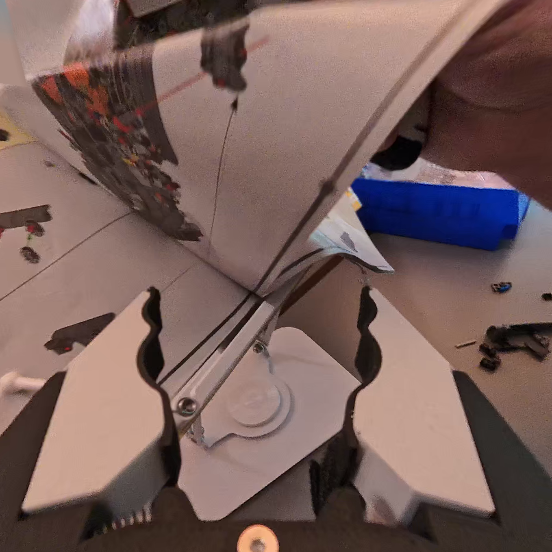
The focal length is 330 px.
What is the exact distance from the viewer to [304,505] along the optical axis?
0.921 feet

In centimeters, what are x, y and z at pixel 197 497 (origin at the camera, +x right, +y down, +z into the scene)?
(-7.9, 22.0, 29.5)

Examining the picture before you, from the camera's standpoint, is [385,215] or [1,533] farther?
[385,215]

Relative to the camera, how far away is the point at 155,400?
74 millimetres

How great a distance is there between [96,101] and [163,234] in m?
0.09

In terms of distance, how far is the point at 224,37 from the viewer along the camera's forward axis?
0.329ft

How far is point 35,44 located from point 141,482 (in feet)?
0.60

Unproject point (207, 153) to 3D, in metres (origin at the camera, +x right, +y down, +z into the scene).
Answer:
(-0.026, -0.045, 0.128)

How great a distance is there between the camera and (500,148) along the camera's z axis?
185mm

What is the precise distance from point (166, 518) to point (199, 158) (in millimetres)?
119

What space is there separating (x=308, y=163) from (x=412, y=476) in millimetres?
91

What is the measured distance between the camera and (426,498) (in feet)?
0.18

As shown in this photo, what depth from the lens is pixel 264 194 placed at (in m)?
0.13

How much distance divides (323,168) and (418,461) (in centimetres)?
8.6

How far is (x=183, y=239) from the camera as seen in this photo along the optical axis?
206 millimetres

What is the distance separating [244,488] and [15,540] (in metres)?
0.30

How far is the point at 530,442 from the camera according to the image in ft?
0.98

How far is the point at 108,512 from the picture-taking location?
0.06 metres

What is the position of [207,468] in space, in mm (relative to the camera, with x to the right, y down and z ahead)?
(-73, 203, 317)
